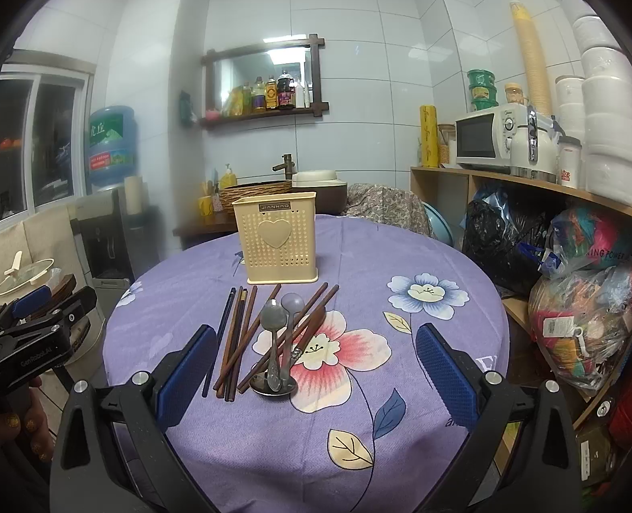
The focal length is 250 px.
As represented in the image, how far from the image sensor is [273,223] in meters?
0.400

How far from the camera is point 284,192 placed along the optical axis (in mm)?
1072

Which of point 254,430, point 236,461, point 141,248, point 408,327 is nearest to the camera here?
point 236,461

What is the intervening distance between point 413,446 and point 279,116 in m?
1.510

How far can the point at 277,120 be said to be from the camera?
1274 millimetres

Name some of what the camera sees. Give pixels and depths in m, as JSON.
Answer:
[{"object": "cream perforated utensil holder", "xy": [274, 241], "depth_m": 0.413}, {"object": "microwave", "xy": [492, 137], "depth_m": 0.678}, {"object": "round purple floral table", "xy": [395, 429], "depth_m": 0.165}]

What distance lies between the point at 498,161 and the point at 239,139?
1.338 m

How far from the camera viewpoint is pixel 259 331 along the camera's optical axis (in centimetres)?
31.5

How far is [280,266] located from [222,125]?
1.272 meters

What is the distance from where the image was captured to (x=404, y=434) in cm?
15.9

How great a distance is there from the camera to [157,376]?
0.063 meters

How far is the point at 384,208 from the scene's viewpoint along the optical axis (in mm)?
994

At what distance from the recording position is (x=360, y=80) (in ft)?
3.886

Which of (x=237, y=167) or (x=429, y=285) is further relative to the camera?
(x=237, y=167)

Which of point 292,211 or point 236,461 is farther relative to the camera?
point 292,211

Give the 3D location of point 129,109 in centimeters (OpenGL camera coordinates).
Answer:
(-89.1, 70.3, -76.7)

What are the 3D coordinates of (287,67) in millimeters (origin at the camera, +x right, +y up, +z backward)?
(-172, 1131, -1158)

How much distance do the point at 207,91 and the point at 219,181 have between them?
606 mm
